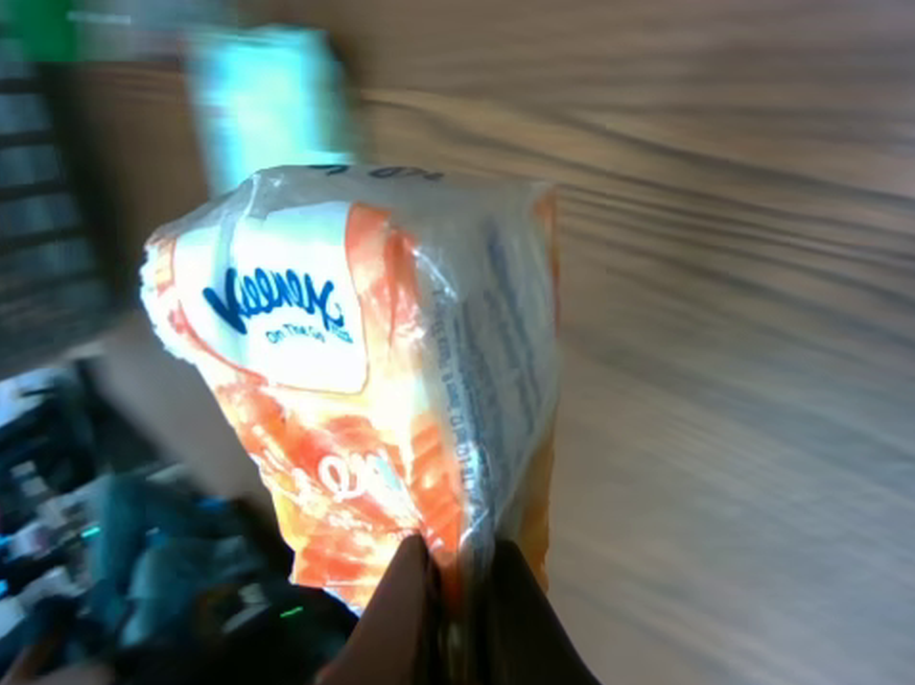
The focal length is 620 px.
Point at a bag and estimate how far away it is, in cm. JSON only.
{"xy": [350, 288], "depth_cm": 7.5}
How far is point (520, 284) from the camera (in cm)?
8.5
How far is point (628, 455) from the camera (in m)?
0.23
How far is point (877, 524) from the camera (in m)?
0.17
